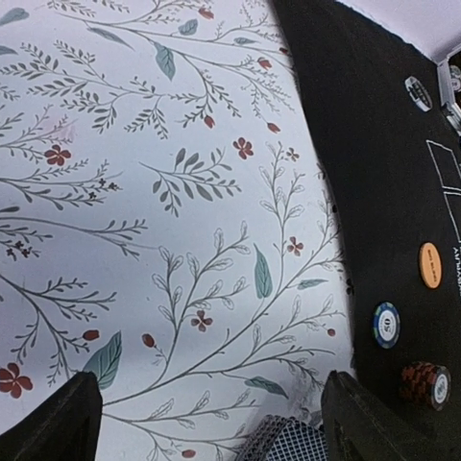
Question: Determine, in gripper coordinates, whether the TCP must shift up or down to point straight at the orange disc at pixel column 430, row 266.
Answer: The gripper should go down.

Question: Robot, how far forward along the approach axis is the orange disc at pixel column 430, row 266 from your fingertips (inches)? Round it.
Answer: Something like 7 in.

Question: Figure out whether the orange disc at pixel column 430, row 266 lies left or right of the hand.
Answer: Confirmed: right.

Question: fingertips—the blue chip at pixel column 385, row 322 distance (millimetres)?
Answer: 207 mm from the fingertips.

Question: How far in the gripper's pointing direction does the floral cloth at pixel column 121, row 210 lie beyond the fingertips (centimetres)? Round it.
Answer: Approximately 10 cm.

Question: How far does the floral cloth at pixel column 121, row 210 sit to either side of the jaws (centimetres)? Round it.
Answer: Approximately 5 cm to the left.

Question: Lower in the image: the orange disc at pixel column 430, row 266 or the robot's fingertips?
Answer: In the image, the robot's fingertips appear lower than the orange disc at pixel column 430, row 266.

